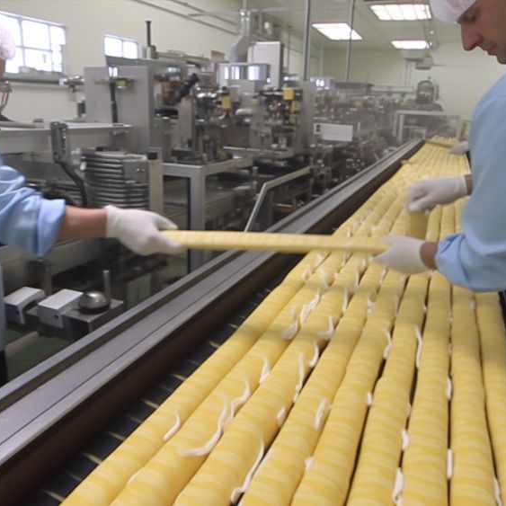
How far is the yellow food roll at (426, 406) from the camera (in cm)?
78.3
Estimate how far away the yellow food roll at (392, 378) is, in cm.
79.1
